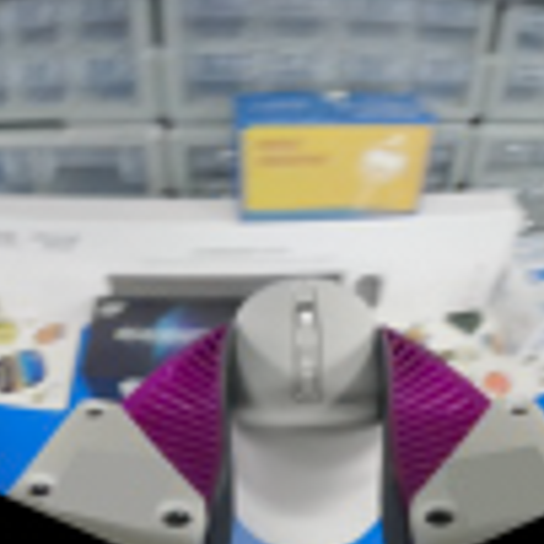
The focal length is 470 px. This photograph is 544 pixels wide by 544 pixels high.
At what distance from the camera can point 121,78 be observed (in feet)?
1.160

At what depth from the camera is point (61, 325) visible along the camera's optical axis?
47.1 centimetres

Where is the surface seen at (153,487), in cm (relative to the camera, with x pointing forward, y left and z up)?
(8.3, 2.3, -4.3)

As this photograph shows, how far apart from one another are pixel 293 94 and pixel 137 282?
22.0cm

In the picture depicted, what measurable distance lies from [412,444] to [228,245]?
314mm

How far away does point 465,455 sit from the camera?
0.088m

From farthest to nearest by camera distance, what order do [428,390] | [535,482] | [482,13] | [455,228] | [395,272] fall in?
1. [395,272]
2. [455,228]
3. [482,13]
4. [428,390]
5. [535,482]

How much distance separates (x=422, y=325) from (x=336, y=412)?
1.227 ft

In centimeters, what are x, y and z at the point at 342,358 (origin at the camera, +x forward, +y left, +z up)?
(14.3, -2.1, -2.7)

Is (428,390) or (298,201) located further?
(298,201)

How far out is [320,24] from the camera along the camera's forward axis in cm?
32.7

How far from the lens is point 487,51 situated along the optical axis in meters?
0.346

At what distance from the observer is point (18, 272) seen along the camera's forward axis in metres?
0.420

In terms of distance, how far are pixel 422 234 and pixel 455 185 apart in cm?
8.4

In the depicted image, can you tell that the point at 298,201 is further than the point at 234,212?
No

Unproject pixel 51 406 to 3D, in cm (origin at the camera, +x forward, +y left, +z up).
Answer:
(40.1, 20.7, -14.0)

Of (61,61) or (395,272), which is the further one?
(395,272)

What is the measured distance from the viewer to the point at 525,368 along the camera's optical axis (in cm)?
42.9

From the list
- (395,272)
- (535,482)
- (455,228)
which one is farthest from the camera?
(395,272)

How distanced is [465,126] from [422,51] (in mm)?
92

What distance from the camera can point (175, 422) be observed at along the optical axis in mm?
107

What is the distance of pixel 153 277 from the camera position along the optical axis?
1.383ft

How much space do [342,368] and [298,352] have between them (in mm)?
14
